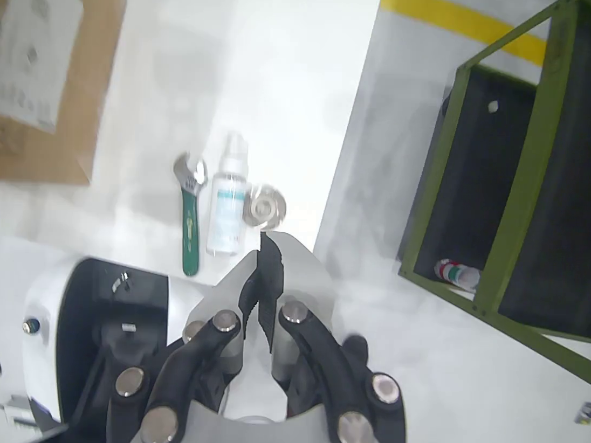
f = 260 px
> Which of the green metal rack @ 508,253 and the bottle @ 226,223 is at the front, depth-wise? Use a full sentence.
Depth-wise, of the green metal rack @ 508,253 and the bottle @ 226,223, the nearer is the bottle.
> Roughly how long would you say the bottle @ 226,223 is? Use a full sentence.
At full length, the bottle @ 226,223 measures close to 5.9 in.
> Measure the bottle @ 226,223 to the green metal rack @ 508,253, straight line. Use a full sentence.
The bottle @ 226,223 and the green metal rack @ 508,253 are 22.3 in apart.
> Check whether the bottle @ 226,223 measures more than 0.6 in from side to side. Yes or no?
yes
